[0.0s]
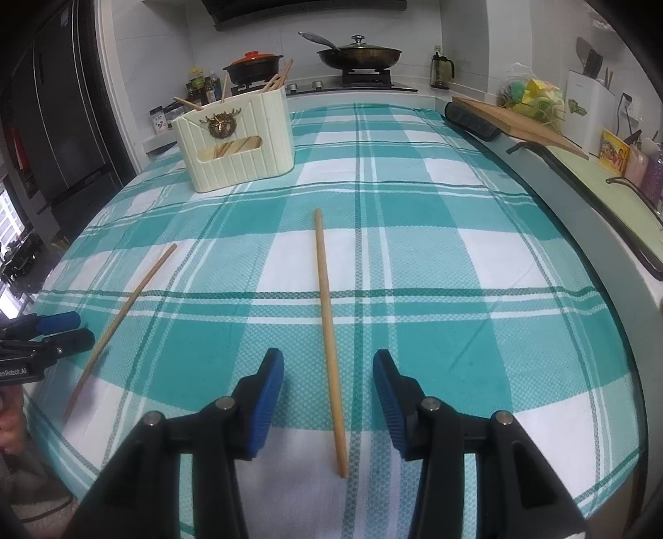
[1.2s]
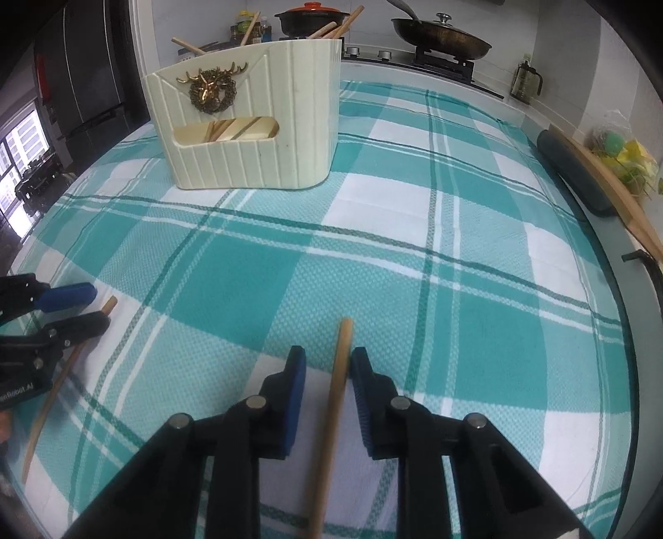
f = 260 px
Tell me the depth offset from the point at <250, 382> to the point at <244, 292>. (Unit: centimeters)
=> 2.8
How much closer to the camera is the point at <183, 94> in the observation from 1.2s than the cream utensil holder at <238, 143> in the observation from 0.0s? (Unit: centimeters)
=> 15.9
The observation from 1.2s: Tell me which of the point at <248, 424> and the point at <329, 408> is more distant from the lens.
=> point at <329, 408>
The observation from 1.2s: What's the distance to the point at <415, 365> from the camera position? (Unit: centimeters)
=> 12.1
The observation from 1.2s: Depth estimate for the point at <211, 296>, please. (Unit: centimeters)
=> 14.2
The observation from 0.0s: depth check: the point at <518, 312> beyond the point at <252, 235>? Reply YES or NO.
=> NO.
